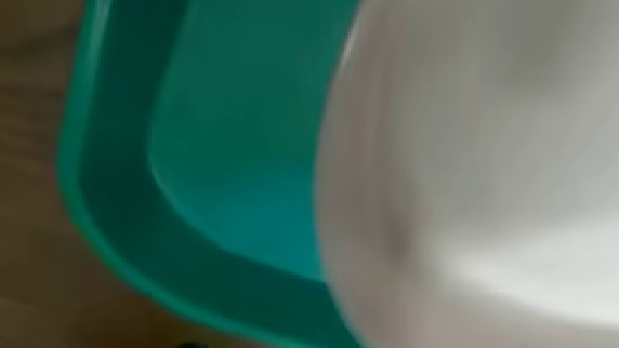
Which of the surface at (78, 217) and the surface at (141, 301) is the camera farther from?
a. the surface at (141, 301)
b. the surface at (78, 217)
a.
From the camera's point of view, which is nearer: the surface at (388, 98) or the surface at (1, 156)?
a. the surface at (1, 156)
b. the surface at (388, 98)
b.
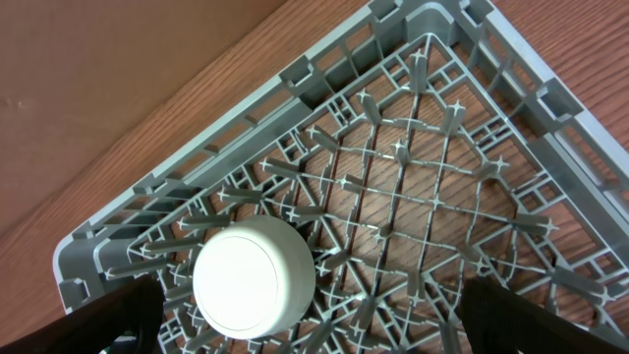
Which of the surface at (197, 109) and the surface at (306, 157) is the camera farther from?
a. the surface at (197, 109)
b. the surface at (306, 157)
a.
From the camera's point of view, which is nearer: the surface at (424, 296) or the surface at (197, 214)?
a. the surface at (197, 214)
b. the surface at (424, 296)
b.
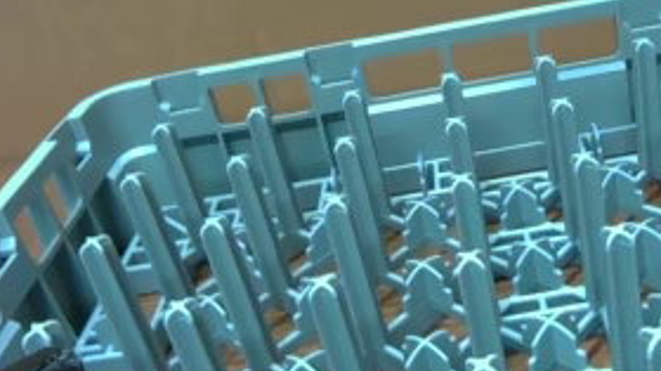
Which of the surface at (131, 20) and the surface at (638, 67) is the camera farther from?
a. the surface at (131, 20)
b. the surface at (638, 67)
a.
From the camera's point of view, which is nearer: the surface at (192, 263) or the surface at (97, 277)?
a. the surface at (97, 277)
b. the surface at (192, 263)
a.
